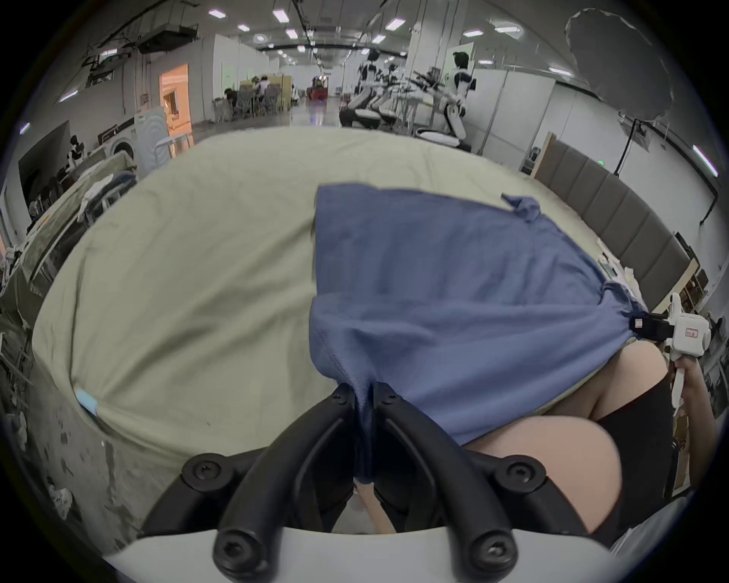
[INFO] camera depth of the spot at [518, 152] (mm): 2042
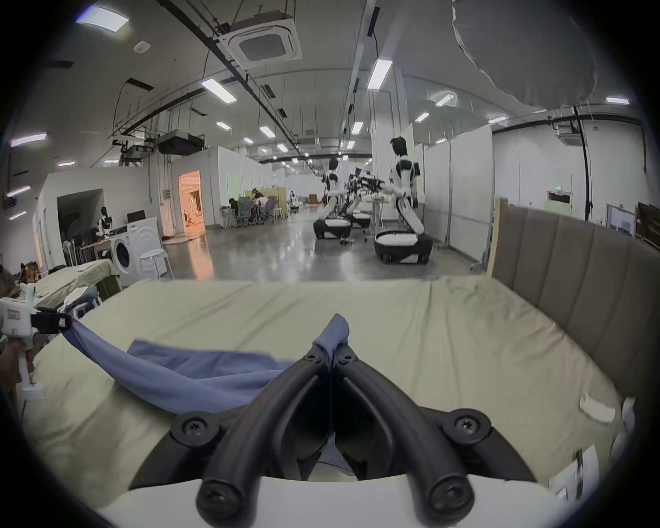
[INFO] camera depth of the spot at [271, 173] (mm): 7612
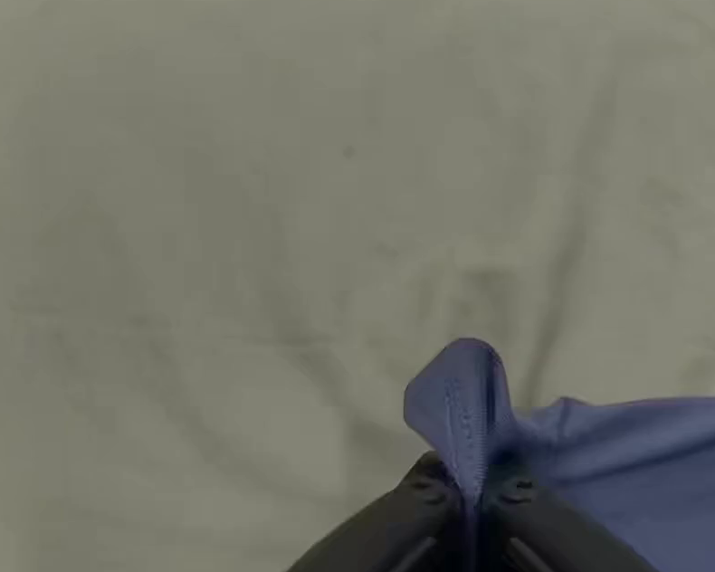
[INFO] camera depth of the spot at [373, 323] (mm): 147
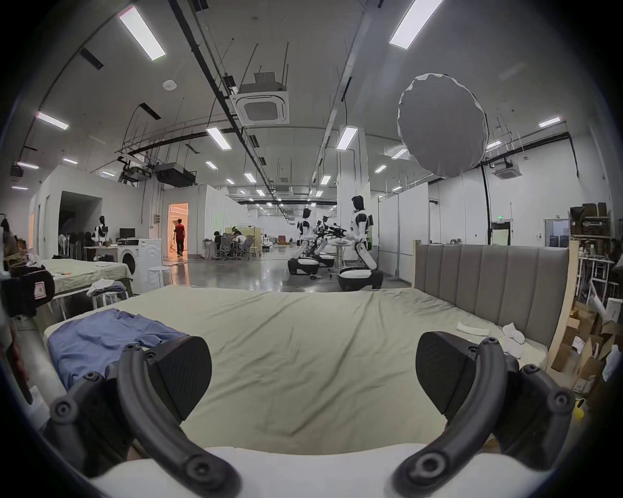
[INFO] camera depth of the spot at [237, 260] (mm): 7045
